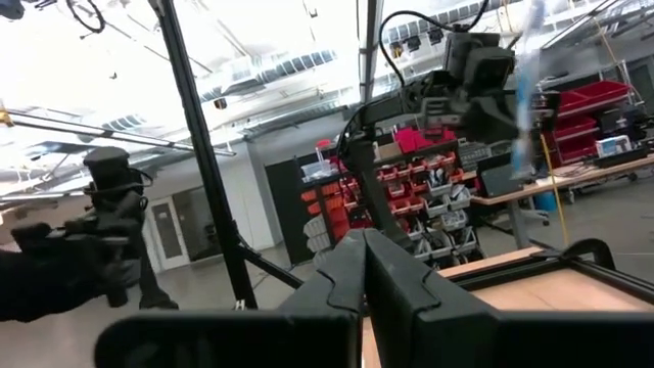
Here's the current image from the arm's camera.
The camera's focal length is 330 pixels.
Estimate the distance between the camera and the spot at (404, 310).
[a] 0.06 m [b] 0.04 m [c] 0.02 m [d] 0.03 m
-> [a]
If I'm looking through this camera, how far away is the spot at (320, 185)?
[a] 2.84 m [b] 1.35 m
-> [a]
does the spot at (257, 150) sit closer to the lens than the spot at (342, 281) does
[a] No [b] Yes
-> [a]
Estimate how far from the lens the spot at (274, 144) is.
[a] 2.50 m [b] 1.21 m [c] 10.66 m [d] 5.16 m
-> [d]
